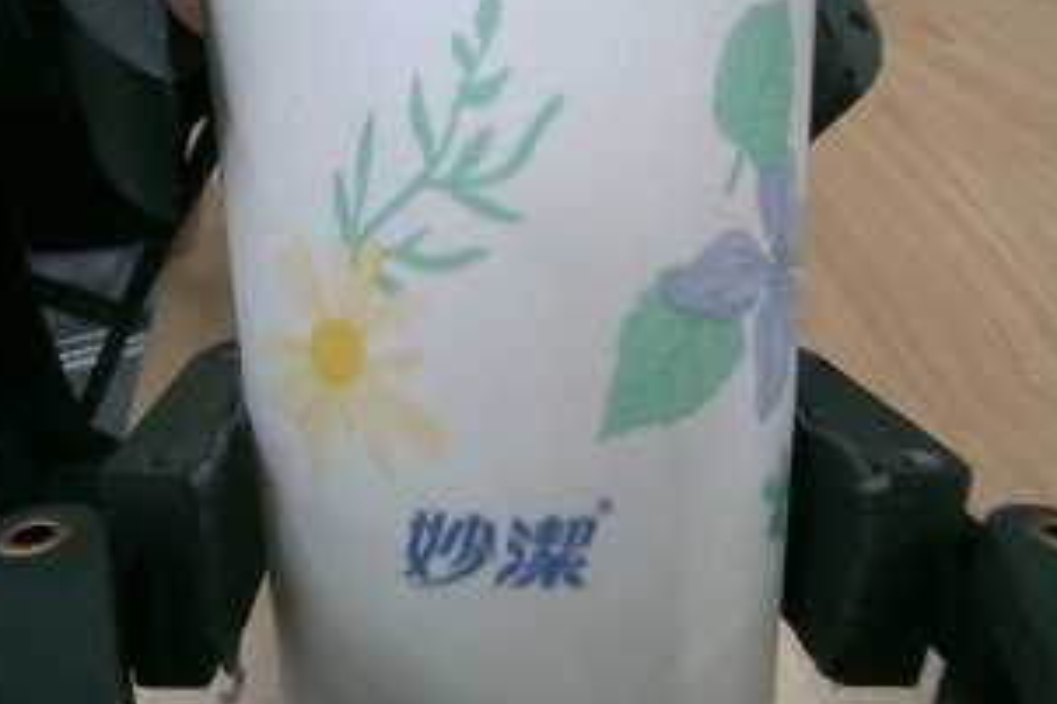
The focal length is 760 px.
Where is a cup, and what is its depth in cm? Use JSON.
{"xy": [519, 278], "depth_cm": 6.1}
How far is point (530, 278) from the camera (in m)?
0.06
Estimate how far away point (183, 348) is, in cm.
32.2
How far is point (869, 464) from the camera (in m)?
0.07
